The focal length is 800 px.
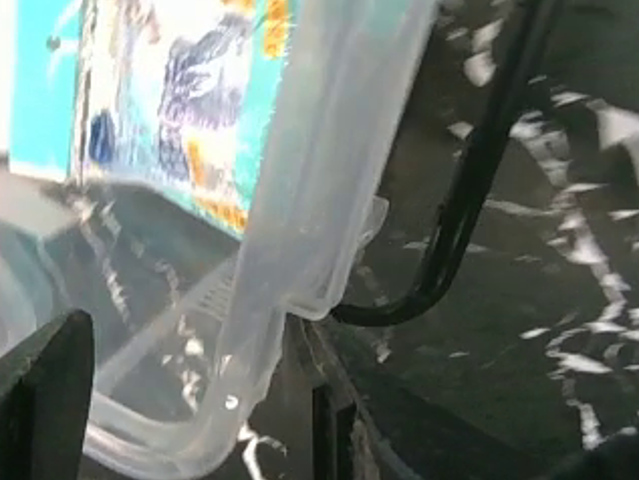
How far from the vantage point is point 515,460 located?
0.08 meters

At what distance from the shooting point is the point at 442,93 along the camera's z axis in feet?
0.77

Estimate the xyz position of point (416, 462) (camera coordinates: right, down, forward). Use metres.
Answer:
(0.009, 0.021, 0.076)

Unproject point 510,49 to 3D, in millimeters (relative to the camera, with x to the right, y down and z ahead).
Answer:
(52, -52, 225)

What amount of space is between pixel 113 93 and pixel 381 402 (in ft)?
0.32

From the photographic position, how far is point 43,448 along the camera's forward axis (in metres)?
0.10

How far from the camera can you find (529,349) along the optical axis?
10.09 inches

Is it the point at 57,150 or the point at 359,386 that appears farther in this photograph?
the point at 57,150

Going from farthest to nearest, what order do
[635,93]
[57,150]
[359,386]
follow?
[635,93]
[57,150]
[359,386]

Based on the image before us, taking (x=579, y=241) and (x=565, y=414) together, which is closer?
(x=579, y=241)

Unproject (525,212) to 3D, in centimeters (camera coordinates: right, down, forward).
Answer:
(6.0, -0.8, 24.1)

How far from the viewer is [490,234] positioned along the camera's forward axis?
0.808 feet

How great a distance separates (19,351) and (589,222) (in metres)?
0.17

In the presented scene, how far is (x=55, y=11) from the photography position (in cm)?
22.3

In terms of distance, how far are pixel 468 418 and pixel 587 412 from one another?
0.123 ft

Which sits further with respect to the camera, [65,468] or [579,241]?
[579,241]

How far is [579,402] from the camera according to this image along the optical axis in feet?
0.84

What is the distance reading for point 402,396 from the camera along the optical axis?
100 millimetres

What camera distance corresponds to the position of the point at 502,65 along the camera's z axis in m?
0.23

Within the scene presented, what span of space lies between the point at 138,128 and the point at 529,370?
15.5 centimetres

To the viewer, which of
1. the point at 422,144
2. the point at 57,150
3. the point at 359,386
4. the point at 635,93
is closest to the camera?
the point at 359,386

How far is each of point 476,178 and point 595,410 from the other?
8.2cm

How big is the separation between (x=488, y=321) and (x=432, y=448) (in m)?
0.18
